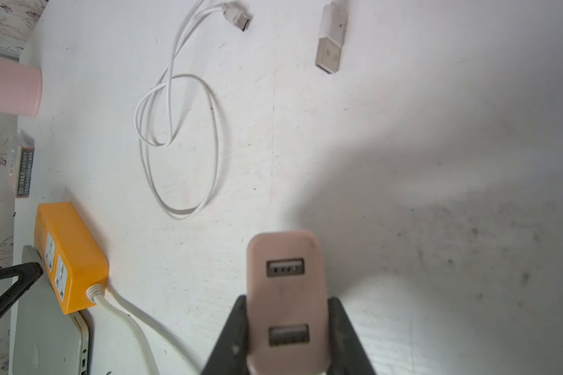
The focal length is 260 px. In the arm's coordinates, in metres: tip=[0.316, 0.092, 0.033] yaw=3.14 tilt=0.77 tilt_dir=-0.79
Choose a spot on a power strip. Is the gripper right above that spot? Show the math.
Power strip: at (73, 254)
Where the gripper would land: (330, 280)
Gap right in the image ≈ -0.271 m
Gap up in the image ≈ -0.026 m, ignoring height (the point only appears above the landing spot because of the viewpoint)
Image right, in the arm's axes = (cos(yaw), sin(yaw)) = (cos(3.14), sin(3.14)) = (-1.000, 0.002)
Image up, in the arm's axes = (-sin(yaw), cos(yaw)) = (-0.002, -1.000)
Move = gap right * image right + gap up * image up = -0.271 * (-1.000, 0.002) + (-0.026) * (-0.002, -1.000) = (0.271, 0.025) m
Goal = tip + move = (0.316, 0.092) + (0.271, 0.025) = (0.587, 0.117) m
Distance to move = sqrt(0.271^2 + 0.025^2) = 0.272 m
Lined up (within 0.02 m)? 0.272 >= 0.02, so no
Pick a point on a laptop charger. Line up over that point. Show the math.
Laptop charger: at (283, 254)
Where the gripper would land: (330, 280)
Gap right in the image ≈ 0.003 m
Gap up in the image ≈ 0.022 m
Image right, in the arm's axes = (cos(yaw), sin(yaw)) = (cos(3.14), sin(3.14)) = (-1.000, 0.002)
Image up, in the arm's axes = (-sin(yaw), cos(yaw)) = (-0.002, -1.000)
Move = gap right * image right + gap up * image up = 0.003 * (-1.000, 0.002) + 0.022 * (-0.002, -1.000) = (-0.003, -0.022) m
Goal = tip + move = (0.316, 0.092) + (-0.003, -0.022) = (0.313, 0.070) m
Distance to move = sqrt((-0.003)^2 + (-0.022)^2) = 0.022 m
Lined up before moving (within 0.02 m)? 0.022 >= 0.02, so no
